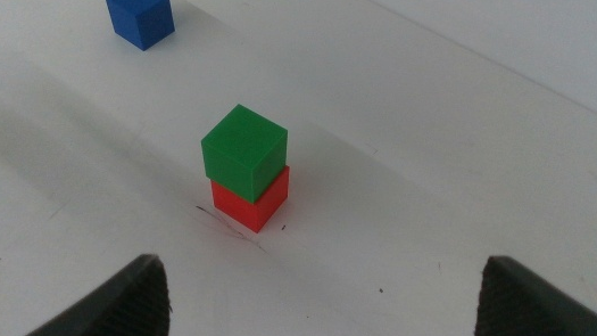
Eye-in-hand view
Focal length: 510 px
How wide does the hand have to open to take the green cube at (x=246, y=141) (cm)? 6.9 centimeters
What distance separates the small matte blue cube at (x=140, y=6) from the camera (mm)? 566 millimeters
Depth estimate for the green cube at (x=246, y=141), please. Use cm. 40.9 centimeters
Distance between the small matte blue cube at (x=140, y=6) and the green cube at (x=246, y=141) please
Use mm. 255 millimeters
